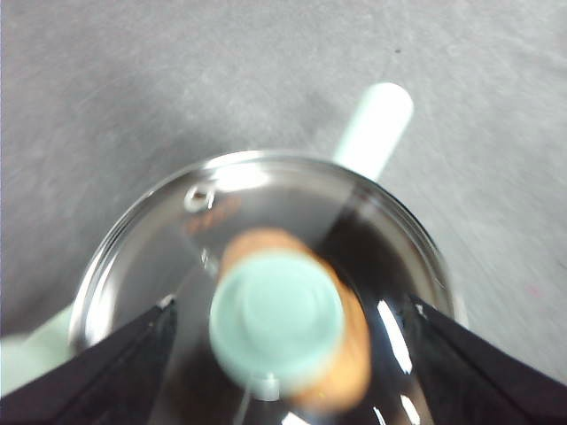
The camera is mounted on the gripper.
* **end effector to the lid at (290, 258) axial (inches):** 0.8
